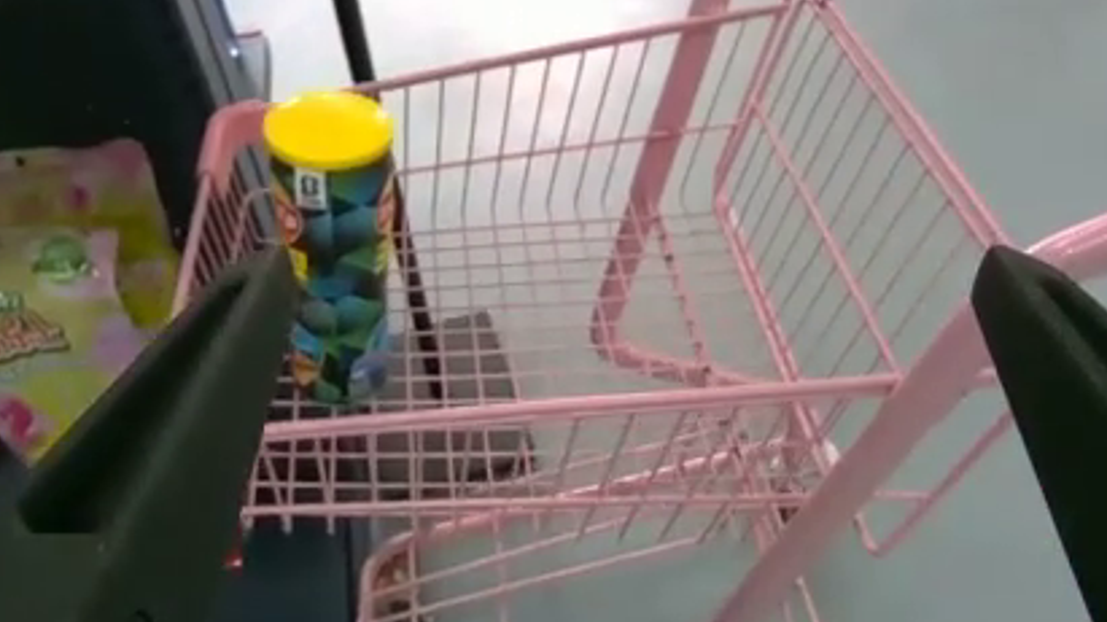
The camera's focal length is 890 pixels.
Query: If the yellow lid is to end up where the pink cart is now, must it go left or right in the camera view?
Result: right
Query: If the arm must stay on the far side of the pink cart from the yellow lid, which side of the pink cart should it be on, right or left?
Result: right
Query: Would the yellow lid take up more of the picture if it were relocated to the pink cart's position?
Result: no
